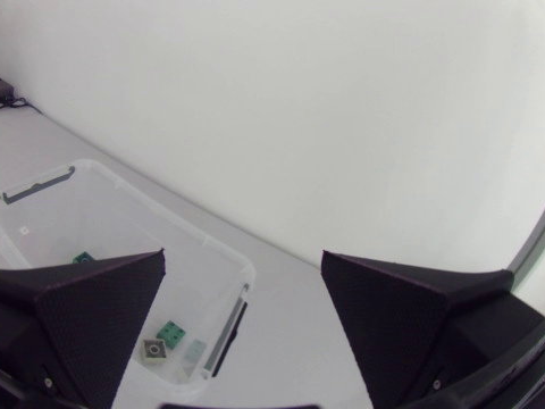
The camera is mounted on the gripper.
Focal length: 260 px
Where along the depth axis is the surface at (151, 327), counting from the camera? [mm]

325 mm

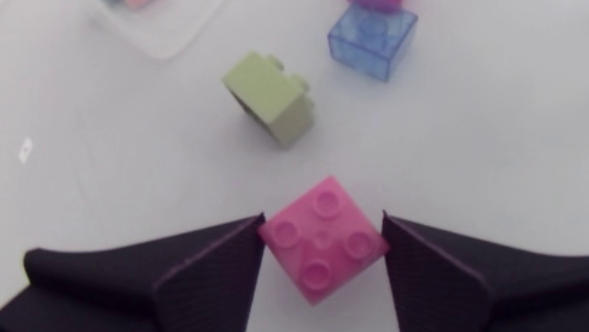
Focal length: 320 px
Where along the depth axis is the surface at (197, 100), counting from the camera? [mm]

164 mm

